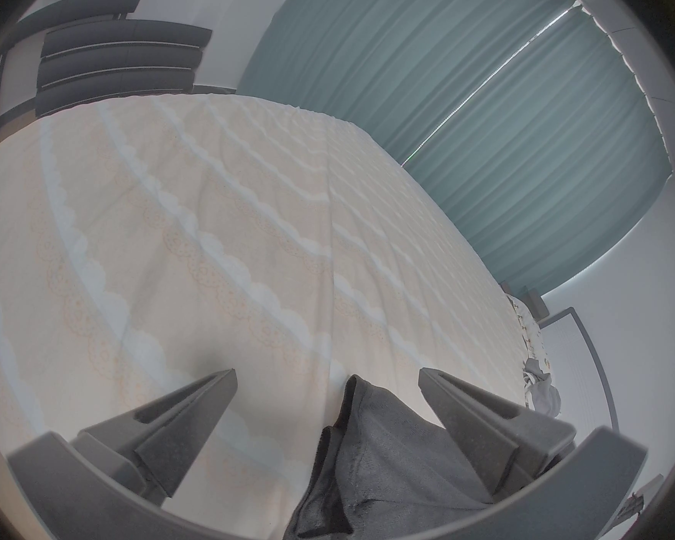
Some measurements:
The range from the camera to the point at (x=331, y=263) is 19.4 centimeters.
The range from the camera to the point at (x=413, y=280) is 30.0 centimeters.
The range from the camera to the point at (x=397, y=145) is 126.8 centimeters.
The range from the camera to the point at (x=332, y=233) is 22.9 centimeters.
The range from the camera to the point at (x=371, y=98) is 115.1 centimeters.
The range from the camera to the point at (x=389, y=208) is 42.6 centimeters.
